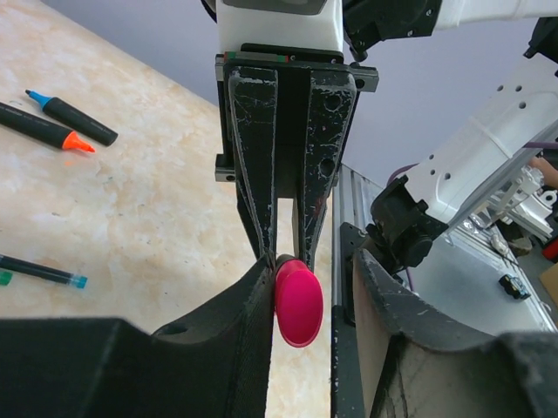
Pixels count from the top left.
nearest pick (the spot at pixel (52, 235), the spot at pixel (354, 337))	the spot at pixel (52, 235)
depth of the spot at pixel (452, 157)	407mm
the spot at pixel (365, 347) camera range	95mm
more remote of the spot at pixel (334, 132) and the spot at pixel (300, 329)	the spot at pixel (334, 132)
the spot at pixel (365, 347) ↔ the spot at pixel (334, 132) distance	113mm
Euclidean the spot at pixel (532, 70)–the spot at pixel (354, 337)	349mm
direct distance the spot at pixel (452, 157)–the spot at pixel (300, 329)	357mm
